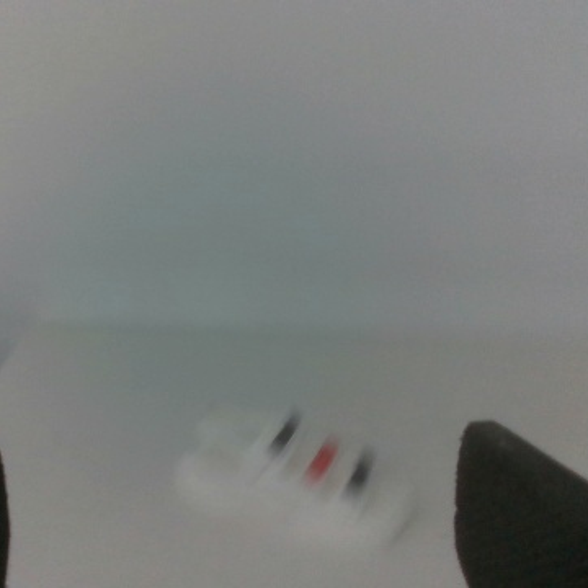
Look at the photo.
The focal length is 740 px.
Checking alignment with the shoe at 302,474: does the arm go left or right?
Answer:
Should be right.
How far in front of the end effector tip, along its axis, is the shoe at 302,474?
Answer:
10.5 in forward.
